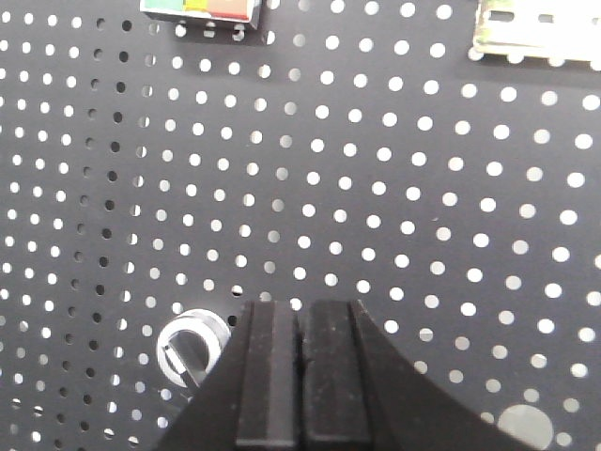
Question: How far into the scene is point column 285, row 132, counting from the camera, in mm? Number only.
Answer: 234

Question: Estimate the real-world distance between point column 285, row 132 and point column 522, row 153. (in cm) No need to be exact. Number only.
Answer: 11

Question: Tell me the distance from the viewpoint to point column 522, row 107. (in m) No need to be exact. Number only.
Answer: 0.21

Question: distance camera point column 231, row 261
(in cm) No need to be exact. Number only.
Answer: 25

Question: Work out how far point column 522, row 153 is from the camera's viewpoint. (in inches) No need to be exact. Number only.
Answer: 8

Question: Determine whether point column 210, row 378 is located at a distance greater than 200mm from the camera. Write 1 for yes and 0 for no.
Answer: 0

